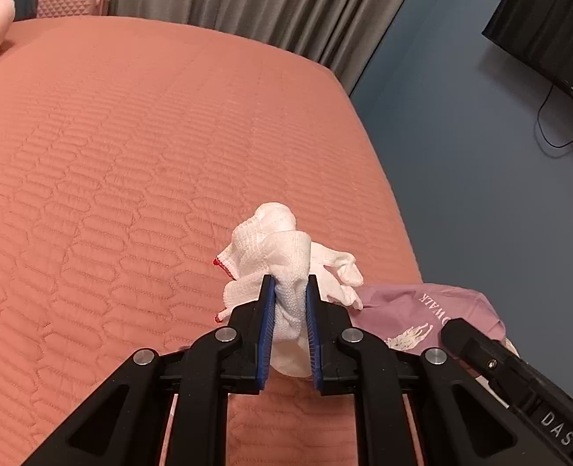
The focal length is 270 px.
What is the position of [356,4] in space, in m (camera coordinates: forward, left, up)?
(1.032, -0.373, 1.208)

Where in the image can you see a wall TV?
[564, 35]

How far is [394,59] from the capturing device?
1266mm

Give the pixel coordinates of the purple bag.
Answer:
[418, 313]

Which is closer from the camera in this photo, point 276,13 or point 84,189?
point 84,189

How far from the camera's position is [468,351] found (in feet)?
0.374

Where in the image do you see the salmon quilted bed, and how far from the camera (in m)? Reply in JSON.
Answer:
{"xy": [110, 172], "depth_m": 0.303}

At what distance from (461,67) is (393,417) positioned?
1.318 metres

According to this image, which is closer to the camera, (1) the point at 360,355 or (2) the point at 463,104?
(1) the point at 360,355

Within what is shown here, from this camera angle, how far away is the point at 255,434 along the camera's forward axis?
7.88 inches

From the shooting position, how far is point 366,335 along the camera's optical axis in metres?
0.080

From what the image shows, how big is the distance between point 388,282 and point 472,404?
341mm

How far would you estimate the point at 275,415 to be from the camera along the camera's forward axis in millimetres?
217

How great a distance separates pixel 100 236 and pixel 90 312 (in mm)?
88

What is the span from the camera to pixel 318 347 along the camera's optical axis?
0.079 metres

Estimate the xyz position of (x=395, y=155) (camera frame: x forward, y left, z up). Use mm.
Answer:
(1269, -560, 392)

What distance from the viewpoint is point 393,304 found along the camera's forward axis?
0.572ft

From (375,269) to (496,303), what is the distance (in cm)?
62.3

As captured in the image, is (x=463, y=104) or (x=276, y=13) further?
(x=276, y=13)

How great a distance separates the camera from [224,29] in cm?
113.1
